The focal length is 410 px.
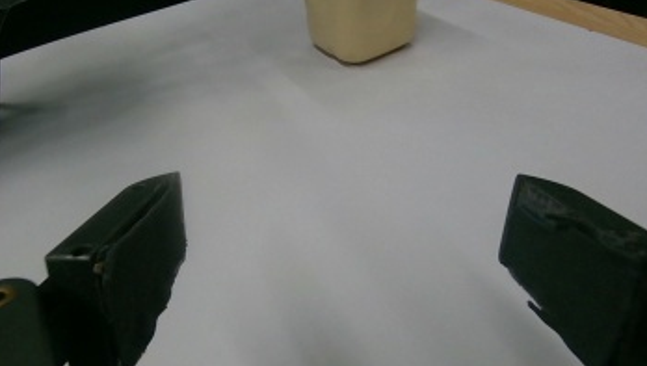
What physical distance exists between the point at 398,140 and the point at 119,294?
0.242 meters

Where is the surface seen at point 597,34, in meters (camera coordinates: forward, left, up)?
(0.360, -0.238, 0.129)

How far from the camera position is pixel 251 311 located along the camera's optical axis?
0.204 meters

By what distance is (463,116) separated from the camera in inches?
11.73

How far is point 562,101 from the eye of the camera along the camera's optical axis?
11.75 inches

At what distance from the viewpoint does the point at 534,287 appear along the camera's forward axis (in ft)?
0.278

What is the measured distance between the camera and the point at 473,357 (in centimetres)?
17.8

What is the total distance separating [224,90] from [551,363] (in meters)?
0.311

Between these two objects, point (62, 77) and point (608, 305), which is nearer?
point (608, 305)

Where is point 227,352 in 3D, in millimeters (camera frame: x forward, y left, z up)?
(190, 46, -80)

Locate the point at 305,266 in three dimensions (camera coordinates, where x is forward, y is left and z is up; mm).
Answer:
(220, 10, -45)

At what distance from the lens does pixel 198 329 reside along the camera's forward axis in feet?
0.654

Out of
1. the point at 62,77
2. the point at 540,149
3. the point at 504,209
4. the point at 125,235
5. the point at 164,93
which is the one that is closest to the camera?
the point at 125,235

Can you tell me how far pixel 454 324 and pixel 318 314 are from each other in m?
0.063

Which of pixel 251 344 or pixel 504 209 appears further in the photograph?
pixel 504 209

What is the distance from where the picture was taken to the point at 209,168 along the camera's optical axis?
0.287 m

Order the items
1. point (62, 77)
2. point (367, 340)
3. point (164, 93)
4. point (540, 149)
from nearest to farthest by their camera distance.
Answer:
point (367, 340) < point (540, 149) < point (164, 93) < point (62, 77)

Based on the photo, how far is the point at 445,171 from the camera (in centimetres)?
26.0

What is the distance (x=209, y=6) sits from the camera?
0.526m

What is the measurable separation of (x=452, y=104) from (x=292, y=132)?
12.2cm

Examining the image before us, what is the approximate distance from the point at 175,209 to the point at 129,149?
0.857 feet

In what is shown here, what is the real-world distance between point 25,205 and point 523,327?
1.063 feet

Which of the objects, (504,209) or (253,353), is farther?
(504,209)
